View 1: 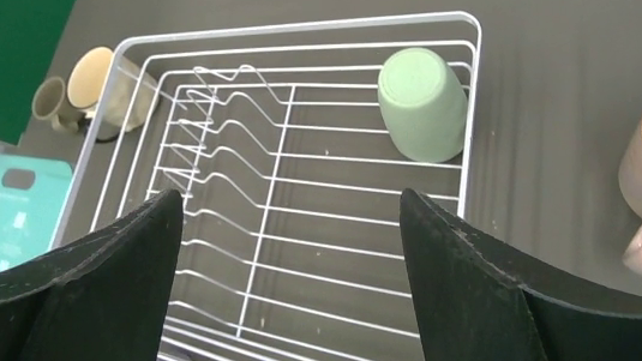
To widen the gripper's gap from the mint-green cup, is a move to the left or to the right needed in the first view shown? left
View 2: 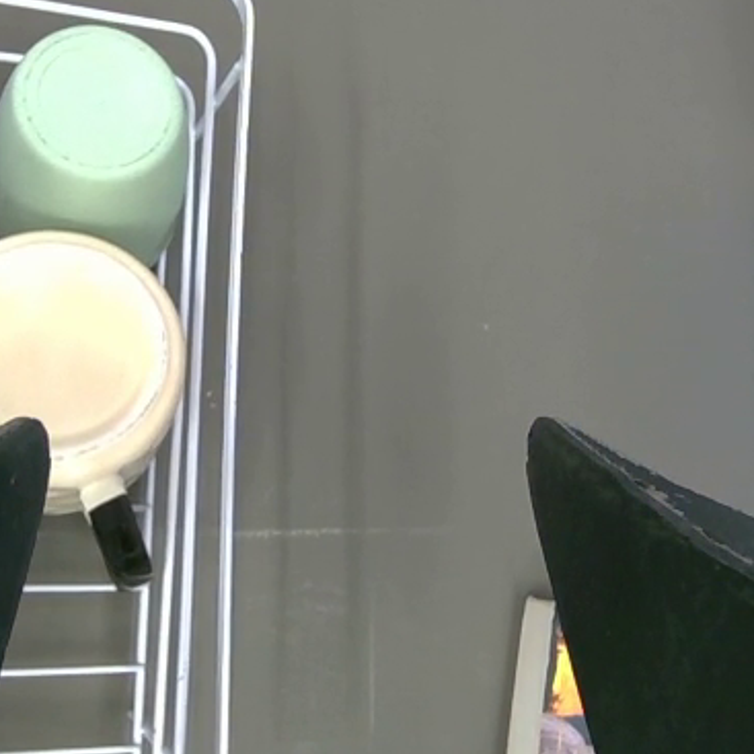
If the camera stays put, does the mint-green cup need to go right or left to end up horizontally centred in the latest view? right
